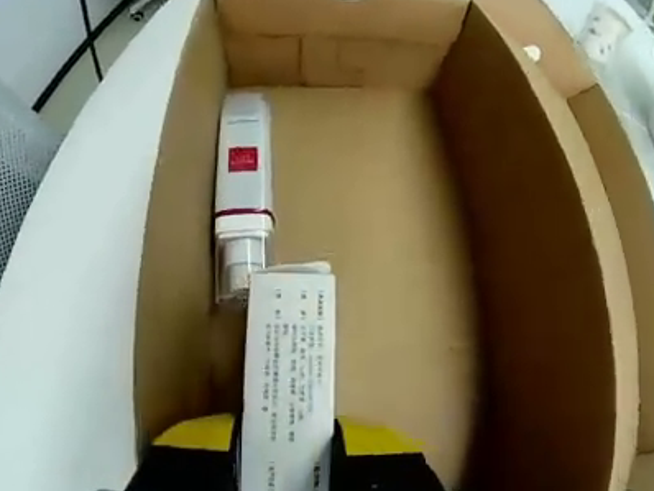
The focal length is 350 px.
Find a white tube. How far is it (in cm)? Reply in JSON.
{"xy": [244, 220], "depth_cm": 15.8}
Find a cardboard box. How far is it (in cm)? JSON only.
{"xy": [452, 169], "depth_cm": 19.8}
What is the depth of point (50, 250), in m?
0.18
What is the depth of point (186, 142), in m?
0.13
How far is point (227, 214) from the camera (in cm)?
15.9
